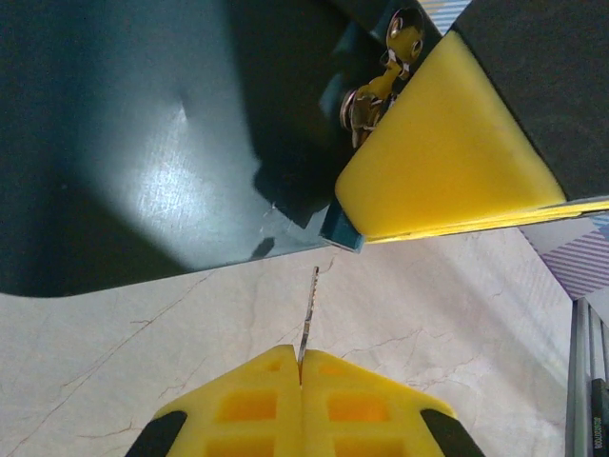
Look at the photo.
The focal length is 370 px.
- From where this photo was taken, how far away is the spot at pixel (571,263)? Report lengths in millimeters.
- around 611 mm
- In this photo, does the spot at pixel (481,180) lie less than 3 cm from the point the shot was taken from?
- no
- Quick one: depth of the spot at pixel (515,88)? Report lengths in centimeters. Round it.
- around 6 cm
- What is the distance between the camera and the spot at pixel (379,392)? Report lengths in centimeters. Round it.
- around 7 cm
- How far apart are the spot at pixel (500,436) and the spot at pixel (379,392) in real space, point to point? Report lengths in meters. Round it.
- around 0.26 m
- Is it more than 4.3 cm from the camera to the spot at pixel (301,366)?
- yes
